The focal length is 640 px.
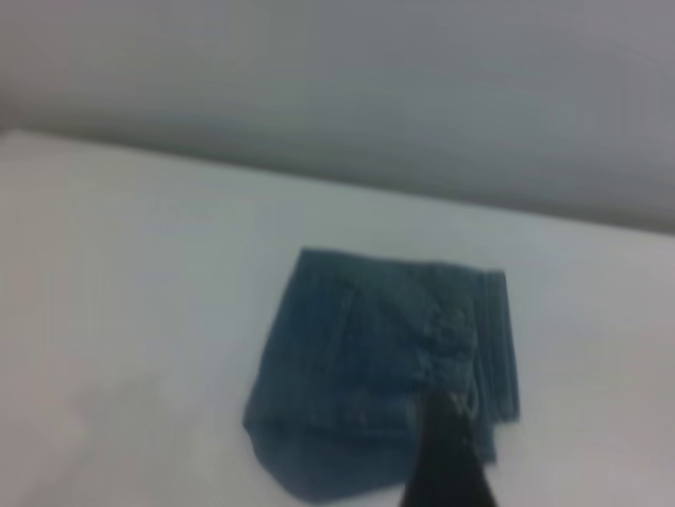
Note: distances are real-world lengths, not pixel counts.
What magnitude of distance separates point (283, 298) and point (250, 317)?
4.5 cm

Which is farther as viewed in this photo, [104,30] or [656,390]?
[104,30]

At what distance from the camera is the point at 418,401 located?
2.171 ft

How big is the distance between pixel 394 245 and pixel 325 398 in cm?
22.3

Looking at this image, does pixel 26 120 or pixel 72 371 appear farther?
pixel 26 120

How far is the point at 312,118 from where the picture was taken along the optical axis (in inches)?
34.63

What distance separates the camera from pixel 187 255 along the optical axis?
0.840 m

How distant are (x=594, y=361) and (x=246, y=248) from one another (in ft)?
1.424

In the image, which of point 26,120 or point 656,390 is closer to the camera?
point 656,390

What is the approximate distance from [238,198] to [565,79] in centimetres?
44.2

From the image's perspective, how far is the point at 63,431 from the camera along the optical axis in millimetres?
707

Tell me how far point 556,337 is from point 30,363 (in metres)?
0.605

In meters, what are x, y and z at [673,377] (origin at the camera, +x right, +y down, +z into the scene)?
(0.340, 0.117, 0.645)

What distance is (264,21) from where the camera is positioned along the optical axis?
2.556 ft

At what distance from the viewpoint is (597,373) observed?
662 mm

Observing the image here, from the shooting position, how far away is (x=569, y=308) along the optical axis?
0.710 m

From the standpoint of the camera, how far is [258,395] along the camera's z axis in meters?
0.698

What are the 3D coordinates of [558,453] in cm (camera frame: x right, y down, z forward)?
(21.7, 18.6, 61.9)

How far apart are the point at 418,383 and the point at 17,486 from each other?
1.418ft

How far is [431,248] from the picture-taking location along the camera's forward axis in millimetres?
790

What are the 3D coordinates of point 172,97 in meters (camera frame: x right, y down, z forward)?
(-0.233, -0.237, 0.944)
